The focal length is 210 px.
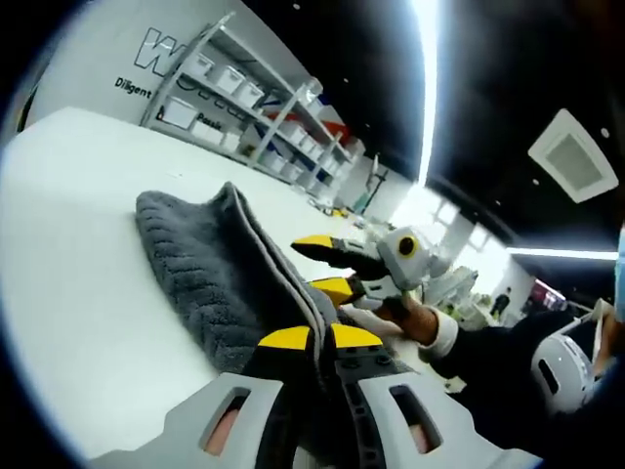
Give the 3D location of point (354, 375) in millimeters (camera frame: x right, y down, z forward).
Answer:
(15, 54, 65)

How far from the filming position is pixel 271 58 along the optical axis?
208.9 cm

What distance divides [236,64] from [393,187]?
506.2cm

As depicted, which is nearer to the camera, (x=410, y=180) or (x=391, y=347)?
(x=391, y=347)

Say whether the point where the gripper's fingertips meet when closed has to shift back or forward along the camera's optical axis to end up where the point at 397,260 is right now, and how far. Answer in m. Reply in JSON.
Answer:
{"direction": "forward", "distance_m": 0.128}

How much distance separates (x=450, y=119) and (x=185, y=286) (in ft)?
11.890

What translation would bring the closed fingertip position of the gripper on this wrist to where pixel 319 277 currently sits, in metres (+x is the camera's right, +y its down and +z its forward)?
(0.008, 0.027, 0.236)

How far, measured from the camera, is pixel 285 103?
2689 millimetres

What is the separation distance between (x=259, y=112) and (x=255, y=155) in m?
0.617

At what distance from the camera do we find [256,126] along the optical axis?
277.0 centimetres

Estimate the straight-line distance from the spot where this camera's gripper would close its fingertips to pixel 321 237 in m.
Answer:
0.146

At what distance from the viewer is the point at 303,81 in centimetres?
240.6

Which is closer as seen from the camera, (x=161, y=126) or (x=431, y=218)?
(x=161, y=126)

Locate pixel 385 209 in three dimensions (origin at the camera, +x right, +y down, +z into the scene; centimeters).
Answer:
(195.9, -69.1, 565.5)

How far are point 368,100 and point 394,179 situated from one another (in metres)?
2.915

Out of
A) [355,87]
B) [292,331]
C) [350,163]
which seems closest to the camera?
[292,331]

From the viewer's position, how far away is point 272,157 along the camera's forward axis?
3048 millimetres

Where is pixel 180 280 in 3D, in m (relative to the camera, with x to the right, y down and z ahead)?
(-0.115, 0.040, 0.143)

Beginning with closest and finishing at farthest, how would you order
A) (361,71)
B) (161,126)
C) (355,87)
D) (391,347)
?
(391,347) < (161,126) < (361,71) < (355,87)

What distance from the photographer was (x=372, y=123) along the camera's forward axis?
3.986 m

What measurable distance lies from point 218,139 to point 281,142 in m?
1.368

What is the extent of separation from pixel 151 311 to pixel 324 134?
3.819 m

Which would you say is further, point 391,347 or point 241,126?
point 241,126

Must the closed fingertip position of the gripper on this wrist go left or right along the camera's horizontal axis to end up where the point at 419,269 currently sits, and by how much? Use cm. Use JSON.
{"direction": "right", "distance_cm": 12.9}

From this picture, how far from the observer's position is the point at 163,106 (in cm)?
137.6

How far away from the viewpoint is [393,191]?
5619 mm

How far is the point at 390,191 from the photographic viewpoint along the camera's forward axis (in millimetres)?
5650
